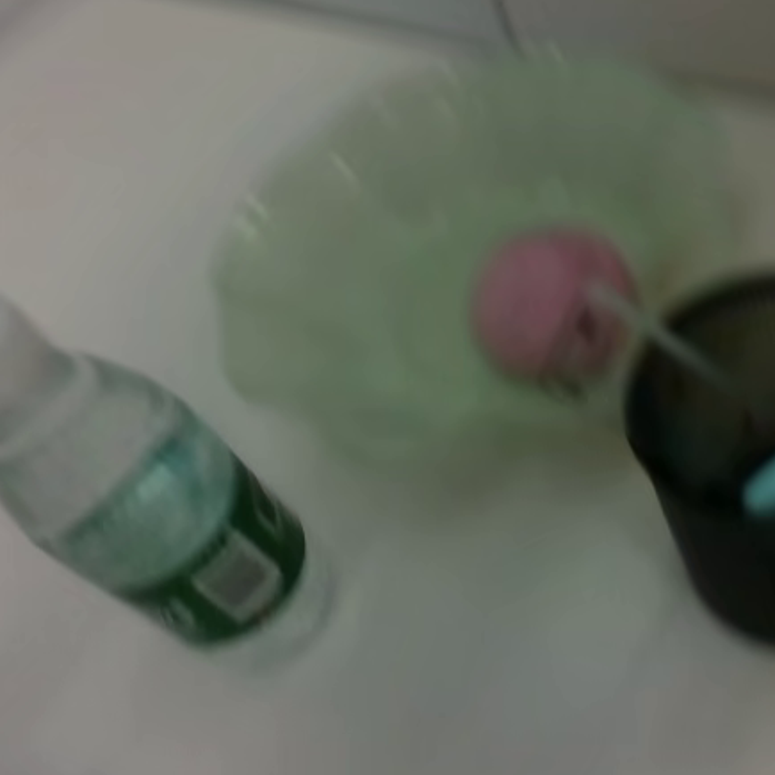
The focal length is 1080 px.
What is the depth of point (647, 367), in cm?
30.5
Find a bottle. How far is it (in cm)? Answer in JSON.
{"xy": [122, 481], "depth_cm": 31.3}
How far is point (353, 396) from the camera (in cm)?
43.9
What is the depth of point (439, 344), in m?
0.47
